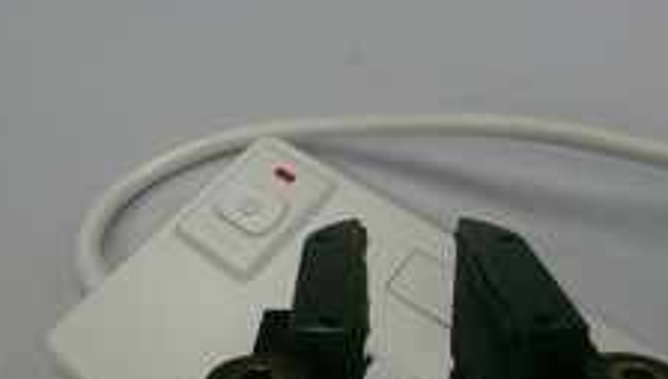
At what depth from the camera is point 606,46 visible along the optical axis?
23.9 cm

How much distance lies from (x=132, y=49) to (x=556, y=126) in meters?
0.174

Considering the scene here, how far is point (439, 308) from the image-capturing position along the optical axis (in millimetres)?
154

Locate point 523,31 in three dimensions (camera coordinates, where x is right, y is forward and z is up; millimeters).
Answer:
(72, 249, 60)

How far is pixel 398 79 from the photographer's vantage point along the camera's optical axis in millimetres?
241

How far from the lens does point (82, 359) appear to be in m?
0.157

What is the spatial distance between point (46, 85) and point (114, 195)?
0.079 m

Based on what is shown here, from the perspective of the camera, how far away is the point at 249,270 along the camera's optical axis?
166 millimetres

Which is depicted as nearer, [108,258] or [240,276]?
[240,276]

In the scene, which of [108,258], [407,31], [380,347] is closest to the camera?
[380,347]

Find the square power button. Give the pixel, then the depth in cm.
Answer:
(249,213), 17.6 cm

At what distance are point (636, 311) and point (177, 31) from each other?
20.4cm

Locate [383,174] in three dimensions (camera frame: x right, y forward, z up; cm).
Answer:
(1.6, 21.4, 0.5)

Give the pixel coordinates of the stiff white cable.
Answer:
[469, 132]

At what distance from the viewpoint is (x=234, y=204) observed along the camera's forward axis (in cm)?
17.8

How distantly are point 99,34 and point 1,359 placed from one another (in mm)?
146

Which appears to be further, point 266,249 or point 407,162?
point 407,162

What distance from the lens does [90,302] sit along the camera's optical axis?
0.548 feet

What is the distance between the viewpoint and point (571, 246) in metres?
0.189
